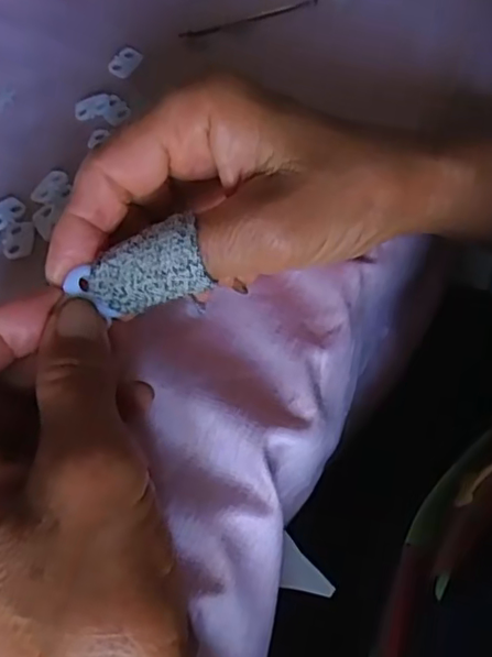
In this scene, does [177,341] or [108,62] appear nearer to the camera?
[177,341]

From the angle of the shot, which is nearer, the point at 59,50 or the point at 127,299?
the point at 127,299

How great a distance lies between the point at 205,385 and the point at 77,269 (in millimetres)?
62

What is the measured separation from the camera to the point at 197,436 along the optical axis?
0.232m

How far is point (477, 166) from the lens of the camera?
22.2cm

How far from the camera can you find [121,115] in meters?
0.309

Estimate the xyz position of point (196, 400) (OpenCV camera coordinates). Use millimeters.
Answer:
(-17, 25, 233)

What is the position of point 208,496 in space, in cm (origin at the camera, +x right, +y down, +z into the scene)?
(-1.2, 5.7, 22.6)

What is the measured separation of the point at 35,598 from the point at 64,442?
0.119 ft

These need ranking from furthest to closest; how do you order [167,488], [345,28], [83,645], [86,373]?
[345,28]
[167,488]
[86,373]
[83,645]

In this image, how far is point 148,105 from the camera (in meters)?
0.309

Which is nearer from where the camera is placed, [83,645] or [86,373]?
[83,645]

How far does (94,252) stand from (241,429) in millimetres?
79

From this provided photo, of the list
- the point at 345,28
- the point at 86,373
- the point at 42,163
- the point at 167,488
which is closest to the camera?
the point at 86,373

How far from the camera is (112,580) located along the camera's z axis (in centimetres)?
15.6

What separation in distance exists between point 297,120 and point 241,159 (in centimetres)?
2.2

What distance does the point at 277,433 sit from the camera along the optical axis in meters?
0.229

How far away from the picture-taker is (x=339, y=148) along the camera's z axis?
200 millimetres

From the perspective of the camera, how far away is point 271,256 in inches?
7.81

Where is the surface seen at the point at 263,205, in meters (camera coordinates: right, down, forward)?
(0.006, -0.039, 0.195)

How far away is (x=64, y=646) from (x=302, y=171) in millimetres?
143

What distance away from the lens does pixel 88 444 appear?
0.170m

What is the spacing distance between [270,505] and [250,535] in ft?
0.039
